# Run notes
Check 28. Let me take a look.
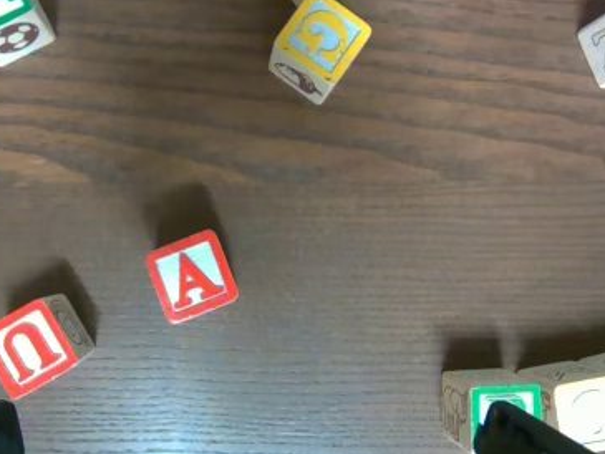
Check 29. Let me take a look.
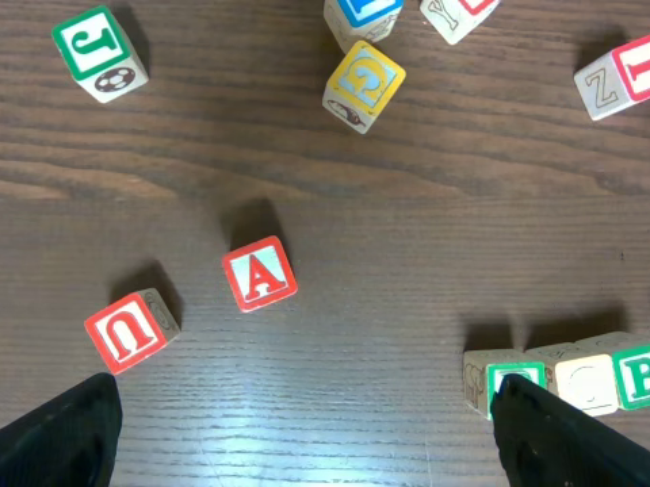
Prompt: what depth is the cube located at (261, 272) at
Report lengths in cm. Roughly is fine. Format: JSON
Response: {"answer_cm": 21}

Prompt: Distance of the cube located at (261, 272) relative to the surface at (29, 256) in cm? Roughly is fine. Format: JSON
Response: {"answer_cm": 13}

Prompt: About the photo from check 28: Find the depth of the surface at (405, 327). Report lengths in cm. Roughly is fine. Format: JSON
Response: {"answer_cm": 25}

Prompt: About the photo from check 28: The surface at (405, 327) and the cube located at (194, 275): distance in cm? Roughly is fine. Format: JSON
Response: {"answer_cm": 10}

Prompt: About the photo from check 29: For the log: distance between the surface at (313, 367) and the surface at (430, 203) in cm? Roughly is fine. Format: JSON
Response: {"answer_cm": 11}

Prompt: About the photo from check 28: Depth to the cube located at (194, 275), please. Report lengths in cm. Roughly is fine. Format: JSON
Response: {"answer_cm": 21}

